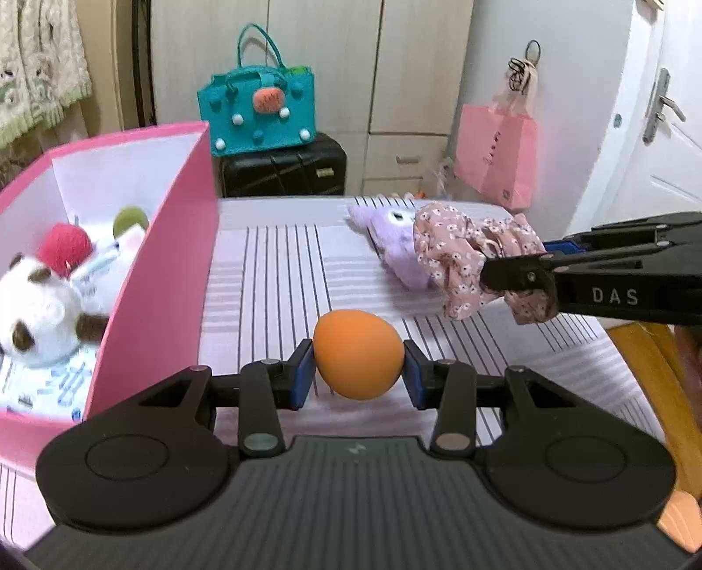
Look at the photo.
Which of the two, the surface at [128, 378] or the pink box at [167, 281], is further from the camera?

The pink box at [167, 281].

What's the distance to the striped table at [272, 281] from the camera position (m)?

0.273 m.

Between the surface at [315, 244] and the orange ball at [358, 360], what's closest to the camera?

The orange ball at [358, 360].

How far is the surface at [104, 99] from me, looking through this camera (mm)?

741 mm.

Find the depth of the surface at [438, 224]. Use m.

0.197 m.

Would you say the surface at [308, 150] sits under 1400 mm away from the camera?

Yes.

